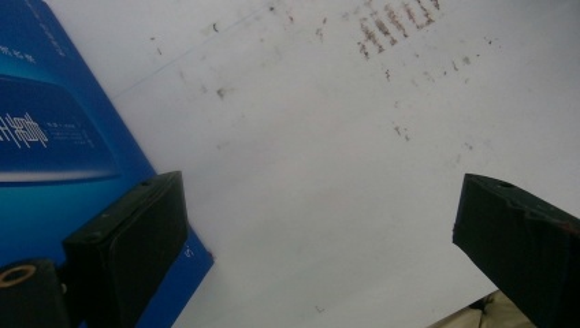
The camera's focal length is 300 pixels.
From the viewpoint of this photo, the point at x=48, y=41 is 19.9 cm away.
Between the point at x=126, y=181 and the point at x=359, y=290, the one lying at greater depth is the point at x=359, y=290.
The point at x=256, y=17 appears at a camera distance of 23.0 cm.
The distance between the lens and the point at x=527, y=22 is 23.0 cm.
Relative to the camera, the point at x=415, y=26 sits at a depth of 23.1 cm.
